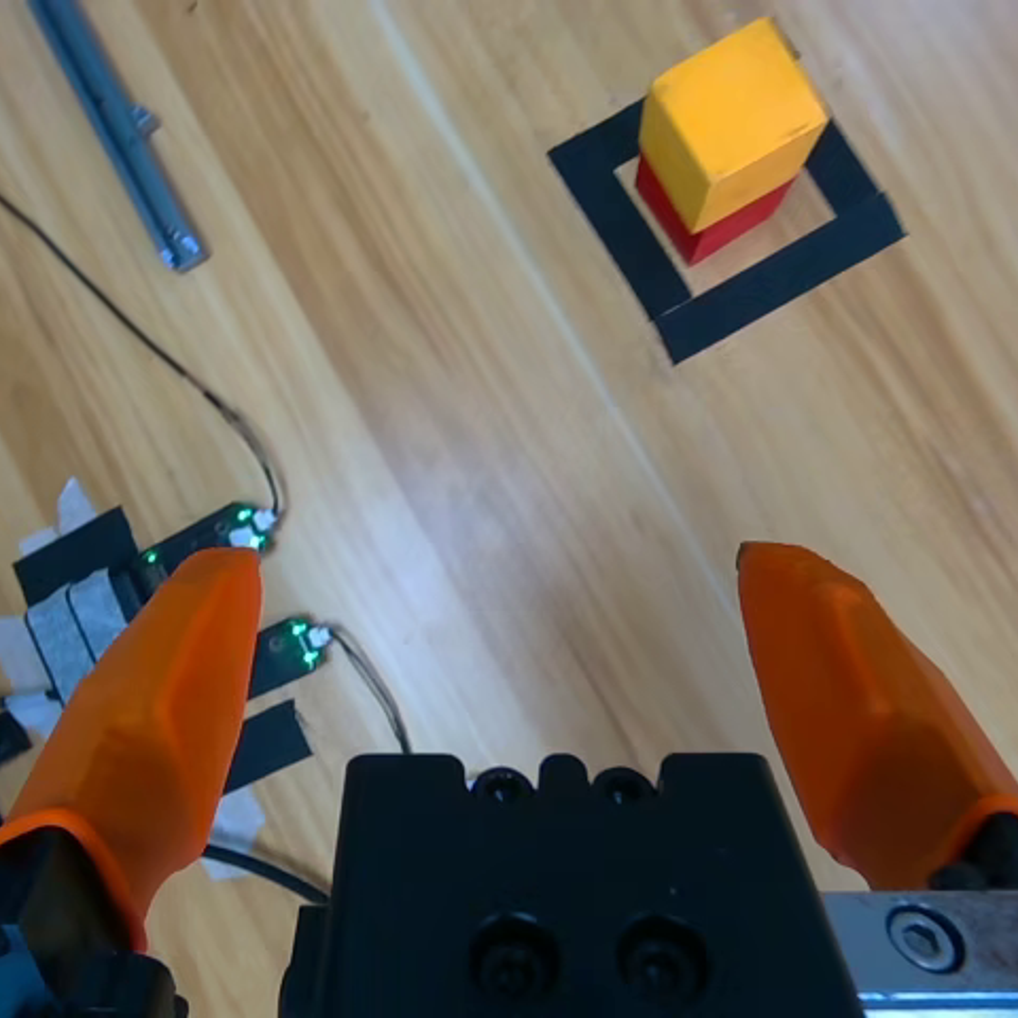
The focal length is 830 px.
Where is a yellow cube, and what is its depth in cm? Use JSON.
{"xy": [734, 117], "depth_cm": 25.1}
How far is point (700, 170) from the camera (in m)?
0.254
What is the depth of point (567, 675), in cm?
33.0
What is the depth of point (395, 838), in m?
0.075
